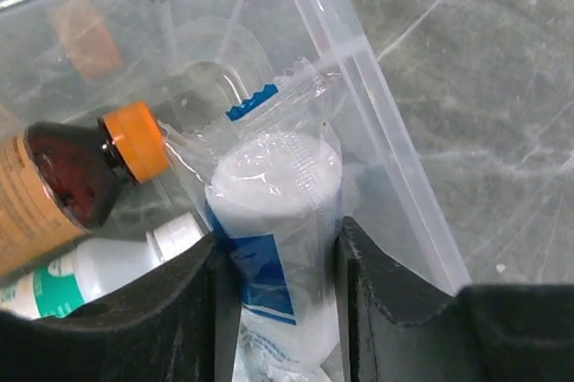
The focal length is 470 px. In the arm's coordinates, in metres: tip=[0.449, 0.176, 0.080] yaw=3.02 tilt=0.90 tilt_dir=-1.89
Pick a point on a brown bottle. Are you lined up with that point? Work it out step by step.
Brown bottle: at (42, 188)
Where the gripper would land if lowered vertically: (299, 219)
Gap right in the image ≈ -0.082 m
Gap up in the image ≈ 0.009 m
Image right, in the arm's axes = (cos(yaw), sin(yaw)) = (cos(3.02), sin(3.02)) = (-0.993, 0.121)
Image up, in the arm's axes = (-sin(yaw), cos(yaw)) = (-0.121, -0.993)
Move = gap right × image right + gap up × image up = -0.082 × (-0.993, 0.121) + 0.009 × (-0.121, -0.993) = (0.080, -0.019) m
Target = tip + move = (0.449, 0.176) + (0.080, -0.019) = (0.529, 0.157) m
Length of the move = √(0.080² + (-0.019)²) = 0.082 m
Lined up (within 0.02 m)? 0.082 ≥ 0.02, so no
